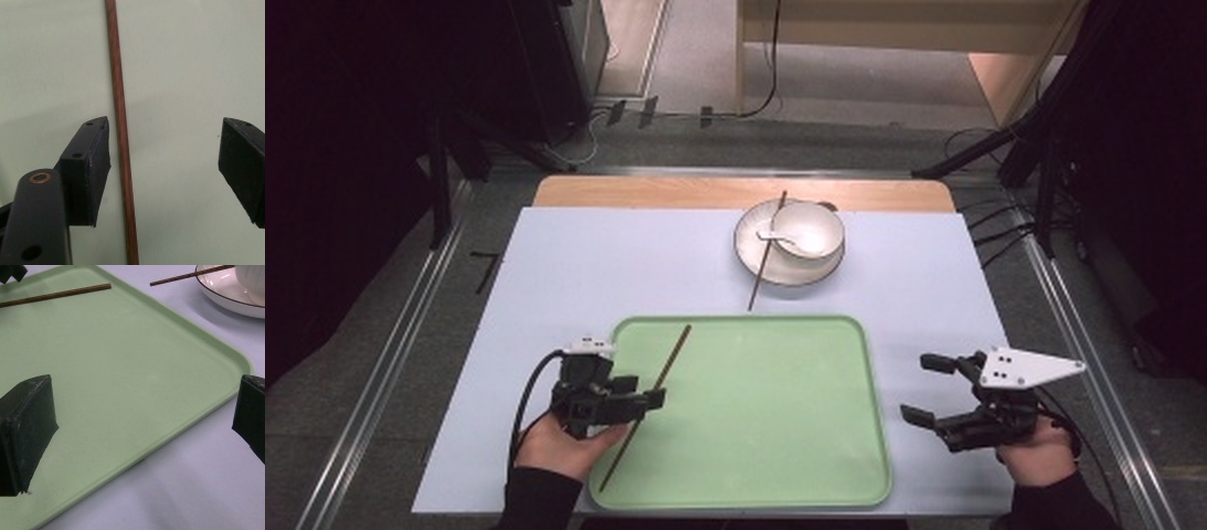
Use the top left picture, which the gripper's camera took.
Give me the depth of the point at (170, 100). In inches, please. 6.4 in
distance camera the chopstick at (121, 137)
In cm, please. 14.1 cm
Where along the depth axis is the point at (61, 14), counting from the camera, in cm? 15.3 cm
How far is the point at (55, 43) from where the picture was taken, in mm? 146 mm
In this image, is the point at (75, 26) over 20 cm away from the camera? no
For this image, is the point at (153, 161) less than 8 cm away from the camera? no
